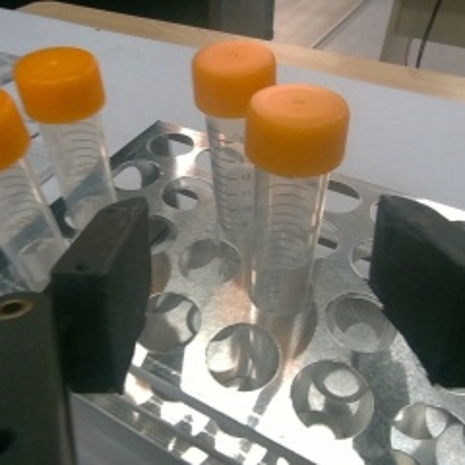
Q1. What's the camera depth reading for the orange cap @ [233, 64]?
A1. It's roughly 10.0cm from the lens.

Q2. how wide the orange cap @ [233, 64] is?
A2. 1.9cm, roughly.

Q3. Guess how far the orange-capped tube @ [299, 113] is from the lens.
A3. About 8.2cm from the camera.

